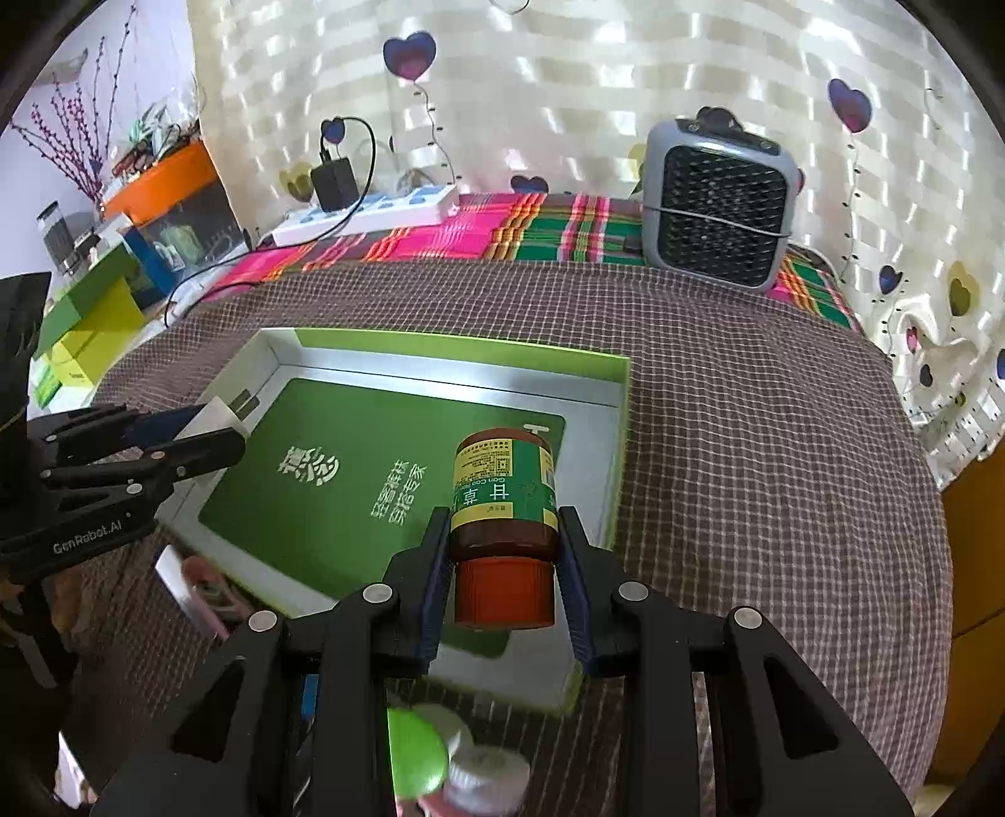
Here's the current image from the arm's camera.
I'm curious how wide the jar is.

In reality, the jar is 3.0 cm wide.

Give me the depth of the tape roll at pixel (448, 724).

The tape roll at pixel (448, 724) appears at a camera distance of 10.9 cm.

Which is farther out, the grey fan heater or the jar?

Out of the grey fan heater and the jar, the one further from the camera is the grey fan heater.

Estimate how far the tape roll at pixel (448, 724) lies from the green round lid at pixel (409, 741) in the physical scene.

Going straight from the green round lid at pixel (409, 741) to the tape roll at pixel (448, 724) covers 2.7 cm.

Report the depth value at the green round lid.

Judging by eye, the green round lid is 8.7 cm from the camera.

